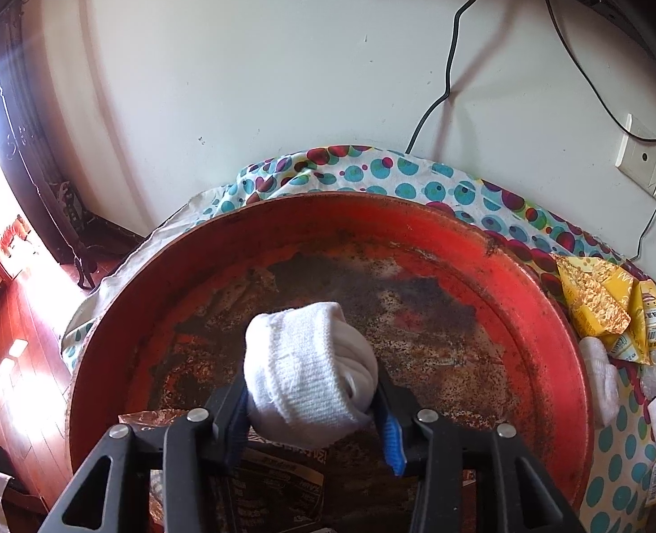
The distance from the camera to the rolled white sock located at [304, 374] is 0.08 metres.
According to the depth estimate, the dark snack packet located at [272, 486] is 0.08 metres from the camera.
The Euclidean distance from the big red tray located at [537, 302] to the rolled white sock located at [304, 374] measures 0.17 metres.
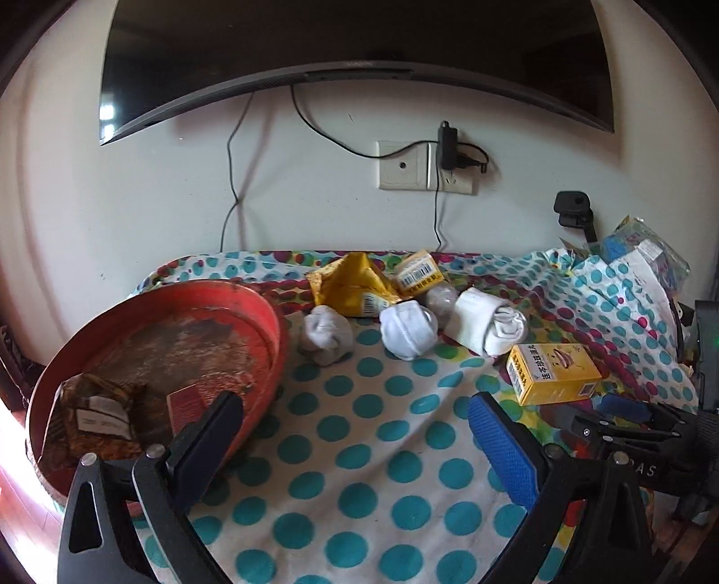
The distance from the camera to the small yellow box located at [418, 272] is 0.30 metres.
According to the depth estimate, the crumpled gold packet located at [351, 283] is 0.30 metres from the camera.
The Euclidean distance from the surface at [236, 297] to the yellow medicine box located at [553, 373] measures 0.35 metres.
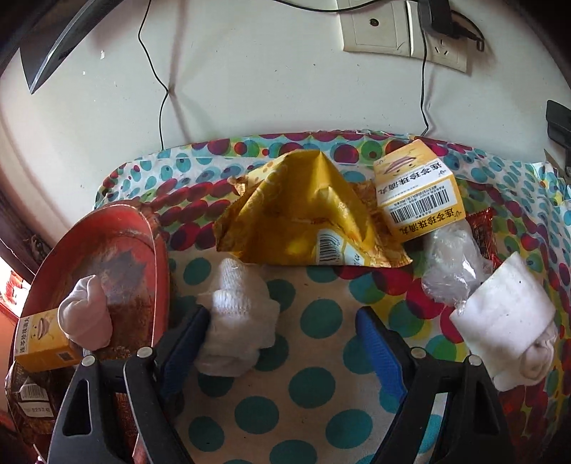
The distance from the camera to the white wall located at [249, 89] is 0.24 metres.
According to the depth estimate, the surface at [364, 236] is 0.10 metres from the camera.
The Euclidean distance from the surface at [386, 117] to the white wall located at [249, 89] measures 0.19 metres.
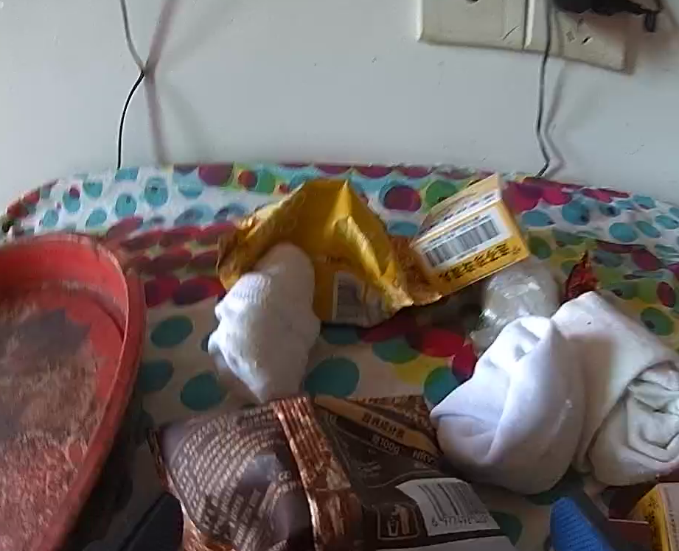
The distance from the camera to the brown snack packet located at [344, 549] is 0.09 metres.
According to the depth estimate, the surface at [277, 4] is 0.33 metres from the camera.
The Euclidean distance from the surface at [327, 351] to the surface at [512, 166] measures 0.27 metres.
